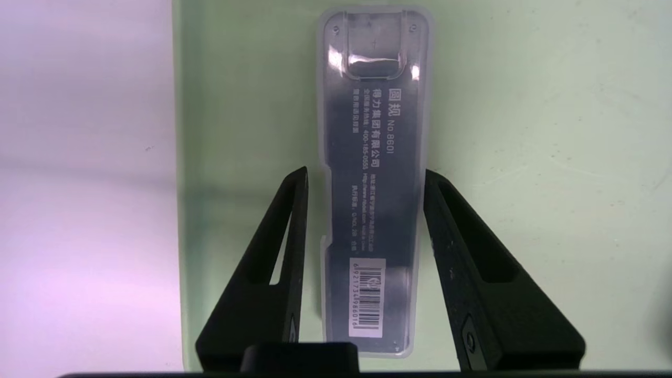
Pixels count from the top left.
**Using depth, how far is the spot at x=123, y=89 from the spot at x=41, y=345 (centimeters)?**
13.6cm

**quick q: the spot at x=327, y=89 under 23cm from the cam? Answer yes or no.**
Yes

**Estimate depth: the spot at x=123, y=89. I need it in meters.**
0.113m

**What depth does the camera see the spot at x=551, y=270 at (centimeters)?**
11.5cm

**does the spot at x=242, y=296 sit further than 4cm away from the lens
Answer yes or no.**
Yes

